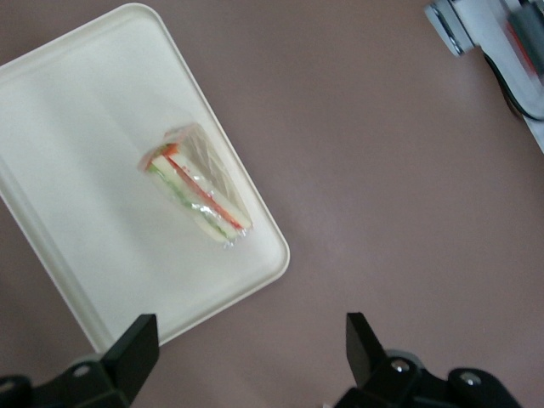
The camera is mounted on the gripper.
<question>How far sideways, vertically and forward or back is the tray near (93, 98) from the tool tip? No need to be exact.</question>
<answer>It's 21 cm to the left, 15 cm up and 26 cm forward.</answer>
